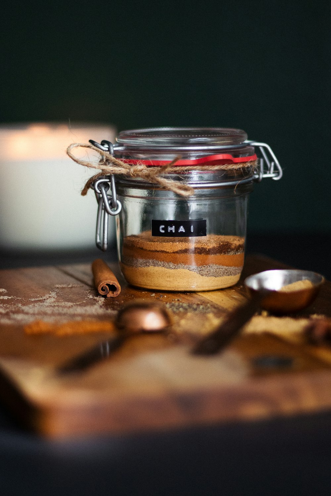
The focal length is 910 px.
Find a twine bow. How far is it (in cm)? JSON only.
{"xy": [144, 169], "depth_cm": 48.8}
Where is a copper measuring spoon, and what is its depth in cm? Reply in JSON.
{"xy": [264, 300], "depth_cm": 46.4}
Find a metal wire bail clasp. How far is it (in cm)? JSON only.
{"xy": [105, 200], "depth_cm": 50.1}
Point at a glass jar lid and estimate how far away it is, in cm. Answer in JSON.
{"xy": [182, 138], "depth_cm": 50.1}
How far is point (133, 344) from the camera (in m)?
0.423
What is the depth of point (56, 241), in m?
0.642
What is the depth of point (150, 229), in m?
0.514
